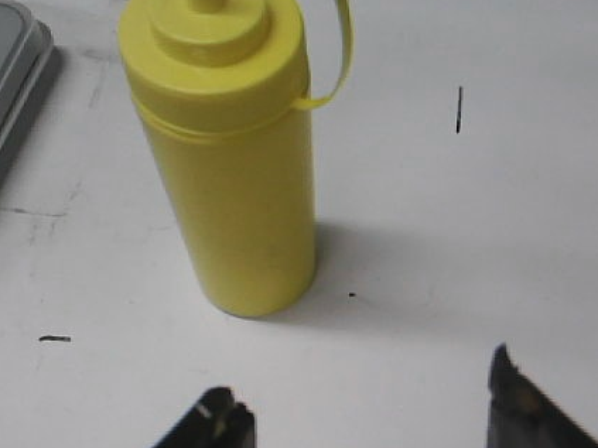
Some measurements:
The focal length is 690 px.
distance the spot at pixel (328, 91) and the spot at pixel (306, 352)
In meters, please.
~0.175 meters
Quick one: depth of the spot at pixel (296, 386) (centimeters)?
~33.6 centimeters
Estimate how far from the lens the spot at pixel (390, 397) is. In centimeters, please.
~33.1 centimeters
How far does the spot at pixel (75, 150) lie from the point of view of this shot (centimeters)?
~41.7 centimeters
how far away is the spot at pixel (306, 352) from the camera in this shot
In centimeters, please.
~34.6 centimeters
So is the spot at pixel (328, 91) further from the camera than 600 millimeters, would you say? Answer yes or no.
No
